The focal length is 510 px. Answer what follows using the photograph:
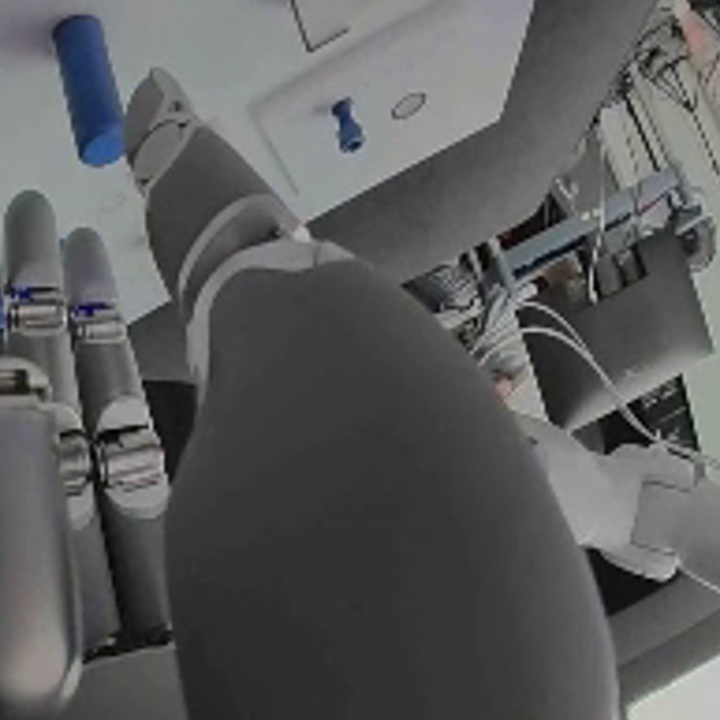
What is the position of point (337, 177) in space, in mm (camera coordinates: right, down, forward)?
(-13, -102, 345)

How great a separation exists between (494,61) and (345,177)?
0.396ft

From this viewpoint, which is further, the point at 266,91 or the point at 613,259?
the point at 613,259

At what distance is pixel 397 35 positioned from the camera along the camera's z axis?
0.744 ft

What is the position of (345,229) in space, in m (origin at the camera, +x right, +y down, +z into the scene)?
(-0.012, -0.098, 0.473)

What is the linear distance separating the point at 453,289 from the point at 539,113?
1.355 meters

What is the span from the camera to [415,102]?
0.952ft

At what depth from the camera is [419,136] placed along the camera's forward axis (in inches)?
13.62

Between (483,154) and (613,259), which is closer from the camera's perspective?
(483,154)

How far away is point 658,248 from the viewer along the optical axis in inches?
60.88

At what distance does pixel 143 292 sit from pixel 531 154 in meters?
0.403

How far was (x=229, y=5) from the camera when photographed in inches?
6.59

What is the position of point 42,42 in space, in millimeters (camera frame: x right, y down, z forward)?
(-102, -89, 133)

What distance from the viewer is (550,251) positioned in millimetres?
1546

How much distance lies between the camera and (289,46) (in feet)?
0.675

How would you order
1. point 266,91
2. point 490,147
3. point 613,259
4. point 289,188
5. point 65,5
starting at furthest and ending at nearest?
1. point 613,259
2. point 490,147
3. point 289,188
4. point 266,91
5. point 65,5

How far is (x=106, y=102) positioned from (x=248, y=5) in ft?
0.263

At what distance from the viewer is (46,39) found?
5.21 inches

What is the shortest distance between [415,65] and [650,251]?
160.6cm

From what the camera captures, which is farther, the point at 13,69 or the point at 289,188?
the point at 289,188

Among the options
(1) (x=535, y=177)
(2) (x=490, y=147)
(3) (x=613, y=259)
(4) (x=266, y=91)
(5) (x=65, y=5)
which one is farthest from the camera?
(3) (x=613, y=259)

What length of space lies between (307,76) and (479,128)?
198mm

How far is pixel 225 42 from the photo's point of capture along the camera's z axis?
0.604 ft
